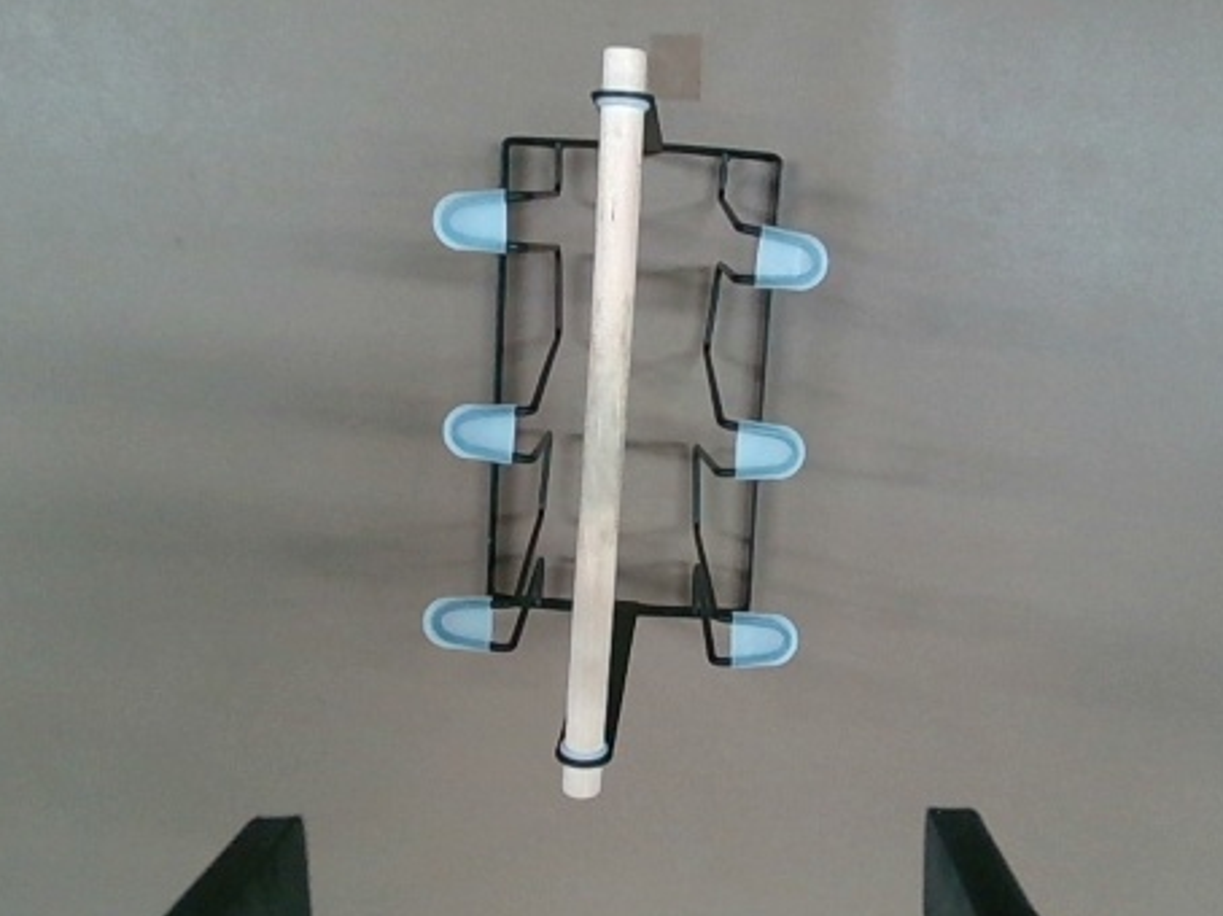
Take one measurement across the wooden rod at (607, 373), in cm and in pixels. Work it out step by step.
Physical span ≈ 25.3 cm
Opposite edges: (584, 799), (625, 46)
Span in pixels = √((625 - 584)² + (799 - 46)²) = 754 px
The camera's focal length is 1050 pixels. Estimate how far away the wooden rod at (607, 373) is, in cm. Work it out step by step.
Distance = focal length · physical span / span in pixels = 1050 · 25.3 / 754 = 35.2 cm
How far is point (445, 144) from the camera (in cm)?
49.4
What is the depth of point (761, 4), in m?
0.48
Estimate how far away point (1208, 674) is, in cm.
53.7
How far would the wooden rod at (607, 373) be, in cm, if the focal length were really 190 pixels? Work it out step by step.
Distance = focal length · physical span / span in pixels = 190 · 25.3 / 754 = 6.4 cm
